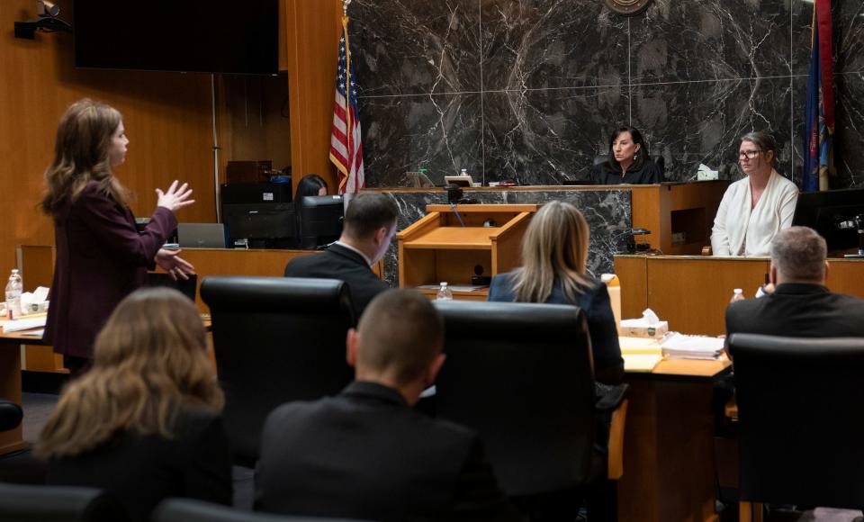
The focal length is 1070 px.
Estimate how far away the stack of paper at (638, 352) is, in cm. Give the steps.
Endpoints: (621, 354), (662, 354)
Real size ≈ 14.8 cm
Apparent size = 662 - 621 = 41 px
Distance = focal length × real size / apparent size = 1070 × 14.8 / 41 = 386.2 cm
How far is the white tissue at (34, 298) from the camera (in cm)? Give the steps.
Endpoints: (38, 286), (37, 313)
Real size ≈ 13.4 cm
Apparent size = √((38 - 37)² + (313 - 286)²) = 27 px
Distance = focal length × real size / apparent size = 1070 × 13.4 / 27 = 531.0 cm
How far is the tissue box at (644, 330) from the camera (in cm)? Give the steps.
Endpoints: (619, 327), (668, 330)
Real size ≈ 19.1 cm
Apparent size = √((668 - 619)² + (330 - 327)²) = 49 px
Distance = focal length × real size / apparent size = 1070 × 19.1 / 49 = 417.1 cm
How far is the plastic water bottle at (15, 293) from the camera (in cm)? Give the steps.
Endpoints: (14, 268), (14, 319)
Real size ≈ 24.4 cm
Apparent size = 319 - 268 = 51 px
Distance = focal length × real size / apparent size = 1070 × 24.4 / 51 = 511.9 cm
